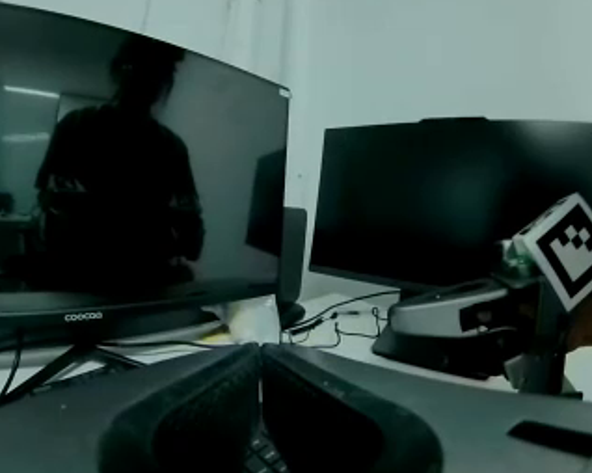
Question: What distance separates the surface at (429, 202) from the camera (m)? A rough figure will do.
Answer: about 0.51 m

Question: Which sits closer to the camera, the surface at (486, 218) or the surface at (23, 17), in this frame?
Answer: the surface at (23, 17)

Question: I'd like the distance from the camera to the surface at (26, 293). Measure in m. A rough figure will do.
Answer: about 0.22 m

Question: I need the actual distance from the surface at (486, 218) to the surface at (468, 297), not the on-screen one. Measure in m. A rough figure will do.
Answer: about 0.34 m

Question: How far does the surface at (287, 19) sit from the surface at (26, 293) (m)? A rough figure will do.
Answer: about 0.94 m

